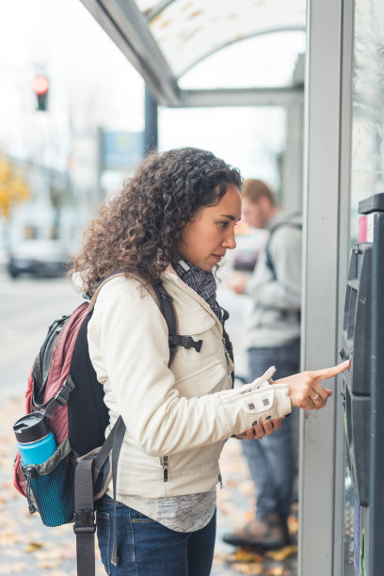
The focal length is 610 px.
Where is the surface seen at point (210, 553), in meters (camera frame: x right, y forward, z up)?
(0.05, 1.78, -0.78)

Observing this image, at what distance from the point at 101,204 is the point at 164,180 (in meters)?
0.31

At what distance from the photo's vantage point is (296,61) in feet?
14.8

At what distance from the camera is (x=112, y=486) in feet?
5.11

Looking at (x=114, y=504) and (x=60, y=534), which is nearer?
(x=114, y=504)

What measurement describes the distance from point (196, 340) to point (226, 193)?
0.40 metres

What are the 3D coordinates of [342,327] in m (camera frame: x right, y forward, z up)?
(0.46, 1.85, -0.12)

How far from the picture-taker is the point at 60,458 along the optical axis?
1.61m

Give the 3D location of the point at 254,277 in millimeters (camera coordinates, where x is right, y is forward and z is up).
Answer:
(366, 3547, 63)

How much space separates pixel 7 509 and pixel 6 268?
2169 cm

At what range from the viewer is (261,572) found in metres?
3.07

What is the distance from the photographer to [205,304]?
1603 millimetres

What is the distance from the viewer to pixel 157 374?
139 cm

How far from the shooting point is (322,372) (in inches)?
59.8

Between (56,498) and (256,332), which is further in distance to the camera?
(256,332)

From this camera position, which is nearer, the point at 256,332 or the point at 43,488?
the point at 43,488

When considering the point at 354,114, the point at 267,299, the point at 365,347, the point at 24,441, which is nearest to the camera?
the point at 365,347

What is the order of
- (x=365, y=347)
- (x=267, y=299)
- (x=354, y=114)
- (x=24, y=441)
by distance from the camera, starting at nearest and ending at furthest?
(x=365, y=347)
(x=24, y=441)
(x=354, y=114)
(x=267, y=299)

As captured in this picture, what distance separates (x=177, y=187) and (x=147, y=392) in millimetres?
542

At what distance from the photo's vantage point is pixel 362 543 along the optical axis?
1484 mm

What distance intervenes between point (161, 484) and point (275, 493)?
2042mm

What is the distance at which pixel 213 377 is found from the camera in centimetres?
158

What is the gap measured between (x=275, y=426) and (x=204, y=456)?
8.2 inches
